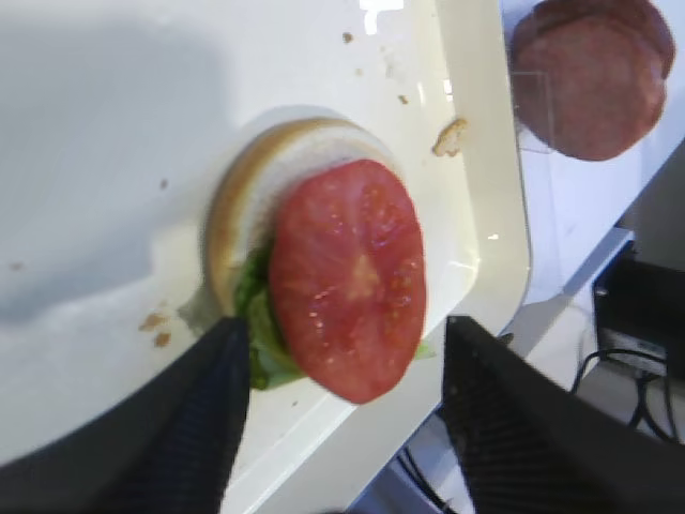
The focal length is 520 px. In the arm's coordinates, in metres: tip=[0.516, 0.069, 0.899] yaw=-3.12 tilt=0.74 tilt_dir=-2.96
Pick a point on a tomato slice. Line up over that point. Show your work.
Tomato slice: pixel (346, 267)
Going straight down, the gripper lands at: (240, 297)
Offset right in the image ~ 0.026 m
Offset up in the image ~ 0.007 m
Image right, in the arm's axes = (cos(yaw), sin(yaw)) = (cos(-3.12), sin(-3.12)) = (-1.000, -0.022)
Image up, in the arm's axes = (-sin(yaw), cos(yaw)) = (0.022, -1.000)
Move = offset right * image right + offset up * image up = 0.026 * (-1.000, -0.022) + 0.007 * (0.022, -1.000) = (-0.026, -0.008) m
New position = tip + move = (0.516, 0.069) + (-0.026, -0.008) = (0.490, 0.061) m
Length of the move = sqrt((-0.026)**2 + (-0.008)**2) = 0.027 m
Lined up already (within 0.02 m)? 0.027 >= 0.02, so no
